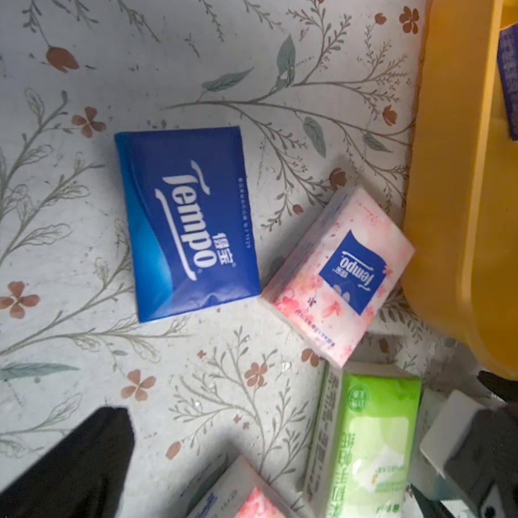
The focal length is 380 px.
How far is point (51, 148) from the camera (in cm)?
16.4
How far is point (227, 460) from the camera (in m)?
0.199
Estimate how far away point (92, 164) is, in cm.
17.1
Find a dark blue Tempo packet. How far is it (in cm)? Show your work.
Position in the image: (185, 185)
Endpoints: (177, 130), (200, 308)
Apparent size = √((200 − 177)² + (308 − 130)²) = 179 px
Real size ≈ 7.1 cm
Distance from the camera = focal length × real size ÷ apparent size = 380 × 7.1 ÷ 179 = 15.1 cm
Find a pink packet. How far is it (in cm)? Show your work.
Position in the image: (333, 283)
Endpoints: (299, 332), (387, 215)
Apparent size = √((387 − 299)² + (332 − 215)²) = 146 px
Real size ≈ 7.2 cm
Distance from the camera = focal length × real size ÷ apparent size = 380 × 7.2 ÷ 146 = 18.7 cm
